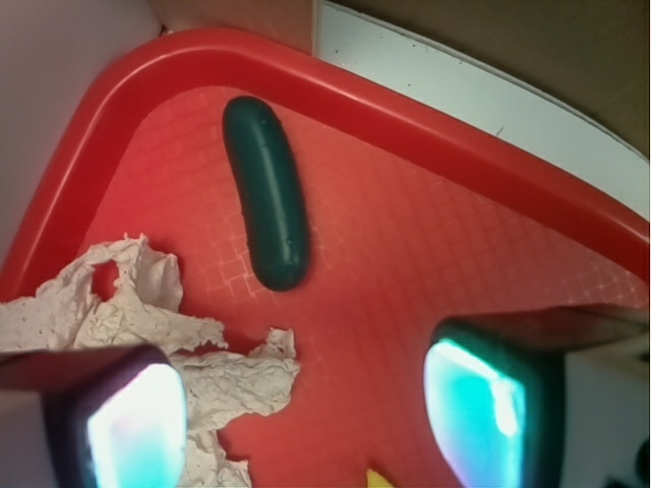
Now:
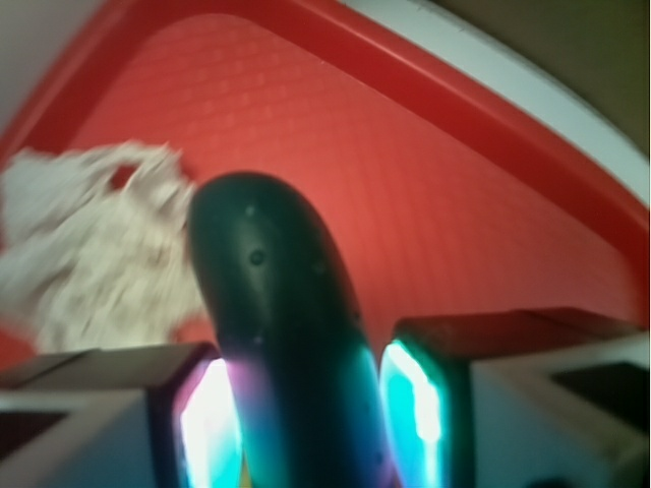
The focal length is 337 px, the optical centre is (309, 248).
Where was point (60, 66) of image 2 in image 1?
[50, 175]
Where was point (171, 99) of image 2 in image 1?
[174, 190]
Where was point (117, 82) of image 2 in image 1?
[114, 179]
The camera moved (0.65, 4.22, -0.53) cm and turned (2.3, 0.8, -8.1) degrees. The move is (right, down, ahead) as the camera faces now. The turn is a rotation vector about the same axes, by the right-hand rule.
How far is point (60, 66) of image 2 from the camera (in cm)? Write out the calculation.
Same point in image 1: (50, 175)
Lens distortion: too large to triangulate
Depth: about 14.0 cm
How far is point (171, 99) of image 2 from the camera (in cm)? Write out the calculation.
Same point in image 1: (174, 190)
Lens distortion: small
With the camera's turn undone = (174, 190) rotated by (-2.3, -0.8, 8.1) degrees = (178, 185)
Parallax in y = 185 - 99 = 86 px
Pixels from centre = 185 - 248 = -63 px
Depth = (focal length * move down - pixels from centre * move ahead) / parallax = (337 * 4.22 - (-63) * (-0.53)) / 86 = (1422.14 - 33.39) / 86 = 1388.75 / 86 = 16.1 cm
